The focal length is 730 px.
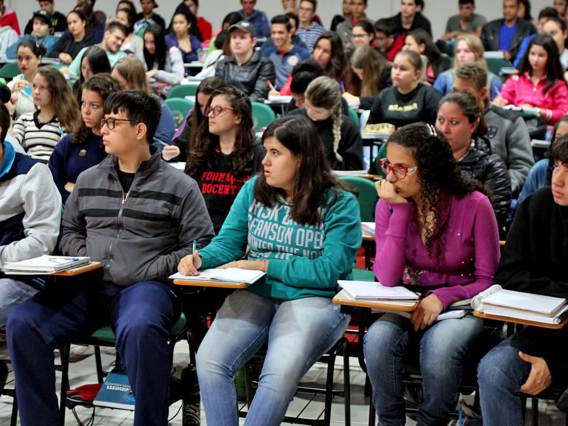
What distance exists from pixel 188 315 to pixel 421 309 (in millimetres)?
839

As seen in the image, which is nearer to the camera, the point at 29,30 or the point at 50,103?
the point at 50,103

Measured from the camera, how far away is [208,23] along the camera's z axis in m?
11.3

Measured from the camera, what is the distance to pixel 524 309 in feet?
6.89

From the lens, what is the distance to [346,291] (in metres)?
2.37

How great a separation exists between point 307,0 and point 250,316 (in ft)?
23.4

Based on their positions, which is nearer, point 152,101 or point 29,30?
point 152,101

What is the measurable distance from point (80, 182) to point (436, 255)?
1412 millimetres

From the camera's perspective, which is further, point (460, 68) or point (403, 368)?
point (460, 68)

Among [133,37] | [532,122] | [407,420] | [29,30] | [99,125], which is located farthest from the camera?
[29,30]

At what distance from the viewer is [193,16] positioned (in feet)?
29.8

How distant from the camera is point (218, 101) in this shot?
3.45 m

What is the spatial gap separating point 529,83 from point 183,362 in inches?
142

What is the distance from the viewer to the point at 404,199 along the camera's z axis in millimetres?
2505

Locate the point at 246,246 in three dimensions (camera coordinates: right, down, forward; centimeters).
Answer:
(-15, 13, 285)

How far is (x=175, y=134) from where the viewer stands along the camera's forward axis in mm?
4826

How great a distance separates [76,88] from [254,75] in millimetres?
1513

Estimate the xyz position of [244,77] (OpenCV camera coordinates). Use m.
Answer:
(-0.34, -1.17, 6.35)

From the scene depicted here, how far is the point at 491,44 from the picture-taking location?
8.75 metres

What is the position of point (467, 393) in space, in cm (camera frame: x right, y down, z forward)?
(60, 59, 244)

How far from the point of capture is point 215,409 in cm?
237

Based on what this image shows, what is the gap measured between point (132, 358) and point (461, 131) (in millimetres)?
1773

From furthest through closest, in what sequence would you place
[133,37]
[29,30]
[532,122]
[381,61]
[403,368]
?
[29,30]
[133,37]
[381,61]
[532,122]
[403,368]
